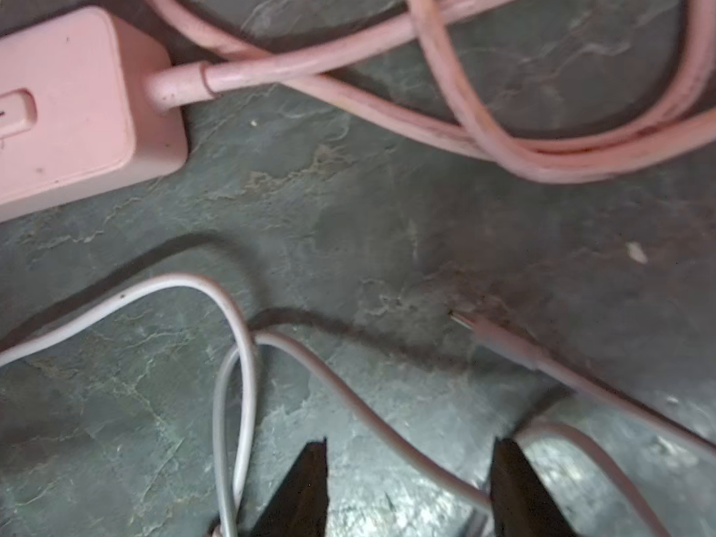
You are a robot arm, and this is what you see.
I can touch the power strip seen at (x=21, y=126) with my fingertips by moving 109mm left, 52mm up and 61mm forward.
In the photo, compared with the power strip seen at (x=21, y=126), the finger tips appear lower.
